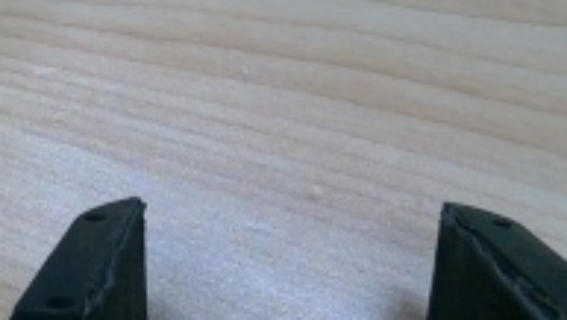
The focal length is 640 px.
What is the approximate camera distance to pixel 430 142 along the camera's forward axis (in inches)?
5.17

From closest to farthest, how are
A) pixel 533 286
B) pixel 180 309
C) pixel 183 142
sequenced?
pixel 533 286, pixel 180 309, pixel 183 142

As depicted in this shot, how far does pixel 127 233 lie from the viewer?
0.086 metres

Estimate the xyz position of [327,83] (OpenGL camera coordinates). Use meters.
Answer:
(0.009, 0.016, -0.139)

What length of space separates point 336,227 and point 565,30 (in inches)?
3.00

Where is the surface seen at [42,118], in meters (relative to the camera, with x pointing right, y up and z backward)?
(-0.049, 0.008, -0.128)

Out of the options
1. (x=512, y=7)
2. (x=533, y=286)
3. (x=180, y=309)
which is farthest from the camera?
(x=512, y=7)

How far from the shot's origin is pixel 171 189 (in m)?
0.120

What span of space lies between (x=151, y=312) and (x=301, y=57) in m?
0.066

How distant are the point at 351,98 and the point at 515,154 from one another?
0.113 ft

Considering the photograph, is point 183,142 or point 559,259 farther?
point 183,142

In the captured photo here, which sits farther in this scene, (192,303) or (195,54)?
(195,54)

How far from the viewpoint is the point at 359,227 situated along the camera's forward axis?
11.8 centimetres

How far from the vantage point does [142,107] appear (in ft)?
0.432

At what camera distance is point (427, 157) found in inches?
5.08

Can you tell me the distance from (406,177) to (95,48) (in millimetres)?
72

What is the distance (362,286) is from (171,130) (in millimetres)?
49

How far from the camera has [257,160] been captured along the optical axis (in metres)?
0.126

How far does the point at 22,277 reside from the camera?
0.107 metres

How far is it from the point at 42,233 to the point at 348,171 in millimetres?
59

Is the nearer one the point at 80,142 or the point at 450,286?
the point at 450,286

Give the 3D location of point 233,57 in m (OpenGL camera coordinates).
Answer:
(-0.011, 0.022, -0.141)

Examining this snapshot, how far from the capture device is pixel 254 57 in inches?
5.58
